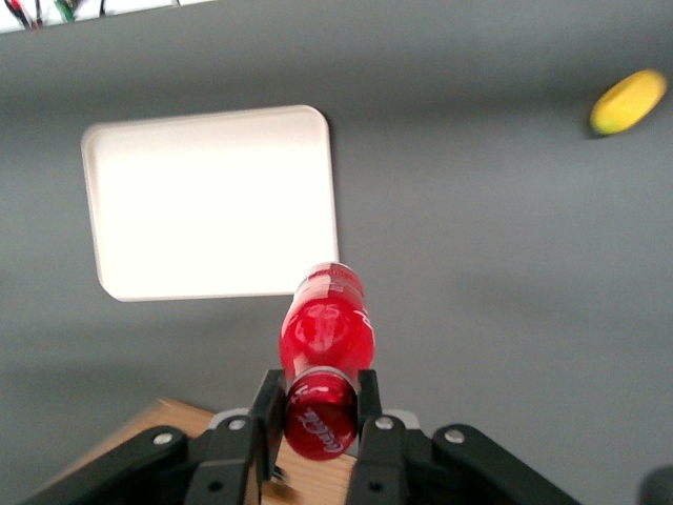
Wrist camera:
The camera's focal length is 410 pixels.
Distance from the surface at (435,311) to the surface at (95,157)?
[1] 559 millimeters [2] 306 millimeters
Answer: [1]
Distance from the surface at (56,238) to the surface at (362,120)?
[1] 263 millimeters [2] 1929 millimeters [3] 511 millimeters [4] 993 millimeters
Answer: [3]
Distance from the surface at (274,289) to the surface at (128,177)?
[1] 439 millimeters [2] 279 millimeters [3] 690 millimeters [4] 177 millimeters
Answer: [2]
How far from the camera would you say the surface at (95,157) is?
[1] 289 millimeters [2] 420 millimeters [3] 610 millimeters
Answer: [3]
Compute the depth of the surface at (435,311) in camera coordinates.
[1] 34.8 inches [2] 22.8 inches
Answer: [2]
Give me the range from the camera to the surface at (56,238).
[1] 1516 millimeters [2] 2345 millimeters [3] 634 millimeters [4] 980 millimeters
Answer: [3]
